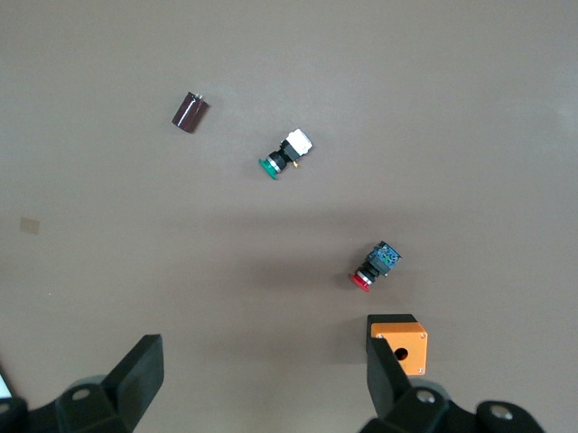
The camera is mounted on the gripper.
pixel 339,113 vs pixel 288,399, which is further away Pixel 288,399 is the farther one.
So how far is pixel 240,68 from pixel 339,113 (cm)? Around 15.9 cm, point to point.
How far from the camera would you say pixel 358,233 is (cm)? 55.5 cm or so.
